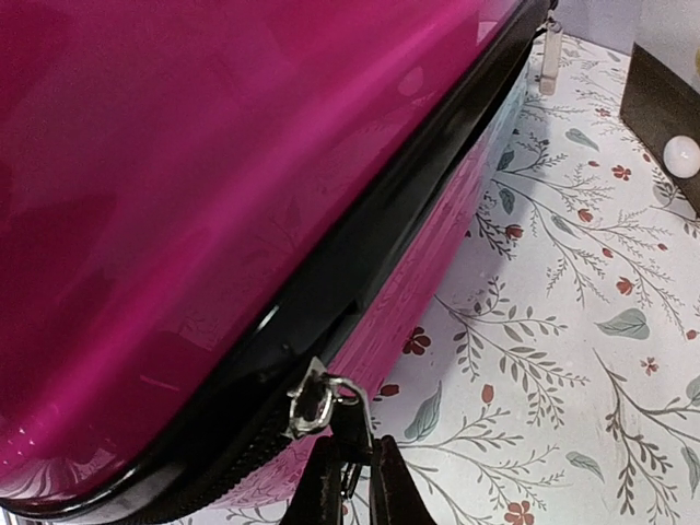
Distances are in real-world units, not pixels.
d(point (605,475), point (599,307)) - 9.1 cm.
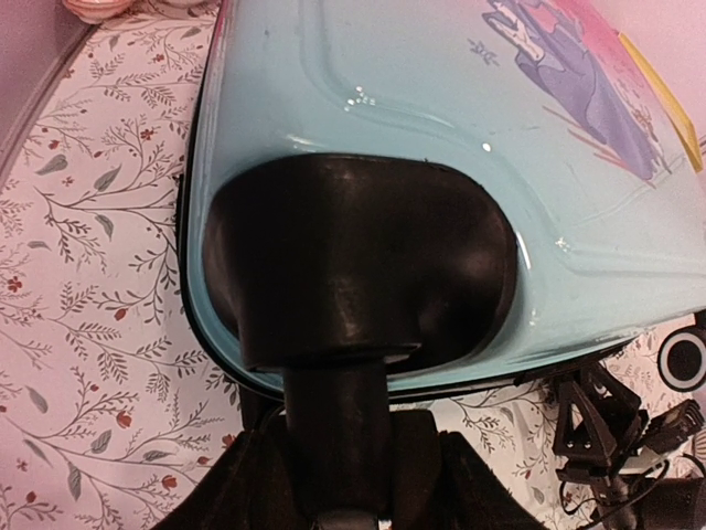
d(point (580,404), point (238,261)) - 32.5 cm.
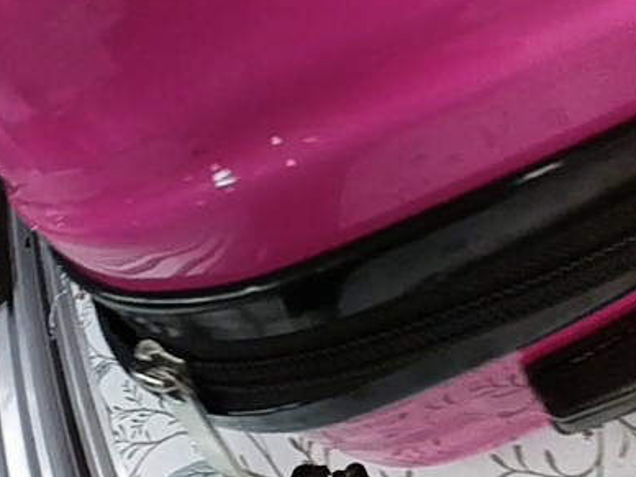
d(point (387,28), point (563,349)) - 8.3 cm.
